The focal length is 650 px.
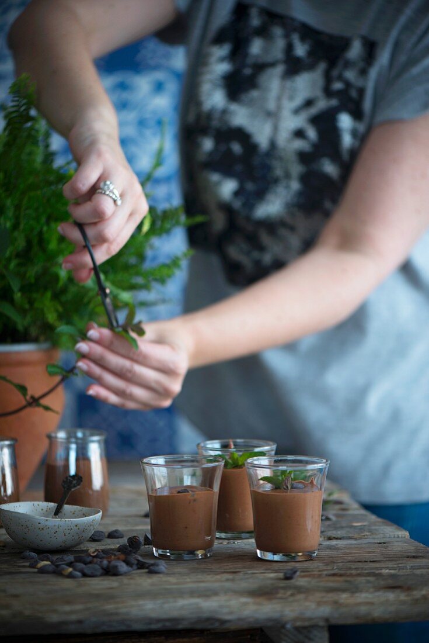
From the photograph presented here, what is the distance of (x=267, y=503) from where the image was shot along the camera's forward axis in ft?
2.39

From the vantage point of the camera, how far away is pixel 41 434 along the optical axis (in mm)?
1099

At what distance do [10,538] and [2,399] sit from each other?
0.92ft

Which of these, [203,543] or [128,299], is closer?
[203,543]

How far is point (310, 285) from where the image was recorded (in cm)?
121

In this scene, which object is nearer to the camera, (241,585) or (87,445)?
(241,585)

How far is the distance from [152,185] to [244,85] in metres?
1.55

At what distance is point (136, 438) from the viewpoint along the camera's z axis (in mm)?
2988

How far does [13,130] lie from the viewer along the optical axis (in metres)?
0.99

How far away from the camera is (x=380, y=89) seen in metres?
1.38

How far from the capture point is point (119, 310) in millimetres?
1142

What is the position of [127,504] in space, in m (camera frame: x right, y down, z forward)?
(-0.14, 0.30, 1.06)

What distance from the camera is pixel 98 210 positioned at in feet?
2.95

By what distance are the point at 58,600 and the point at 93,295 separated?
23.4 inches

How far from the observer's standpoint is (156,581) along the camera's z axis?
649mm

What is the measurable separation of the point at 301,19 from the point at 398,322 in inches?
27.9

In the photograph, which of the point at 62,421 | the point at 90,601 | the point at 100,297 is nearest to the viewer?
the point at 90,601

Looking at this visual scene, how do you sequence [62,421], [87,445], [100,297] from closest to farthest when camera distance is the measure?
[87,445] < [100,297] < [62,421]

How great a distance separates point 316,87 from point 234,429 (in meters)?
0.79

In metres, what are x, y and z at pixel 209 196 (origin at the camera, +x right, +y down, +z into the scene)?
(-0.01, -0.28, 1.45)

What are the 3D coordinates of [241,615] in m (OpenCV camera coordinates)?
(0.02, 0.26, 0.58)

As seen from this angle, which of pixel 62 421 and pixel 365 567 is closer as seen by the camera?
pixel 365 567

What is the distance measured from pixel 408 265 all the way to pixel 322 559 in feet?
2.71
